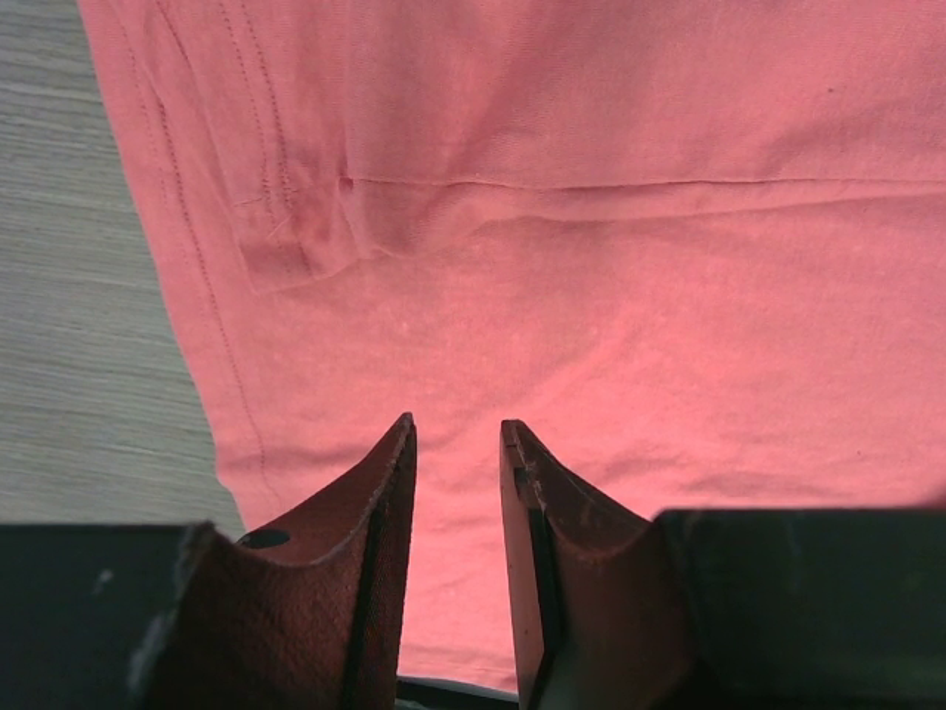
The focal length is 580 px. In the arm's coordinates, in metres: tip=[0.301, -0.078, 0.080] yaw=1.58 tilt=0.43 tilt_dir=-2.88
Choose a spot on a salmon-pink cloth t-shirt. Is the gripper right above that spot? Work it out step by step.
Salmon-pink cloth t-shirt: pixel (639, 228)
Going straight down, the gripper lands at: (484, 327)
Offset right in the picture ~ 0.049 m
Offset up in the picture ~ 0.038 m
Picture right, in the arm's axes = (cos(yaw), sin(yaw)) = (cos(1.58), sin(1.58)) = (-0.009, 1.000)
Picture up, in the arm's axes = (-sin(yaw), cos(yaw)) = (-1.000, -0.009)
Move = offset right * picture right + offset up * picture up = 0.049 * (-0.009, 1.000) + 0.038 * (-1.000, -0.009) = (-0.038, 0.049) m
Goal = tip + move = (0.301, -0.078) + (-0.038, 0.049) = (0.263, -0.029) m
Distance to move = sqrt((-0.038)**2 + 0.049**2) = 0.062 m
Lined up (within 0.02 m)? 0.062 >= 0.02, so no
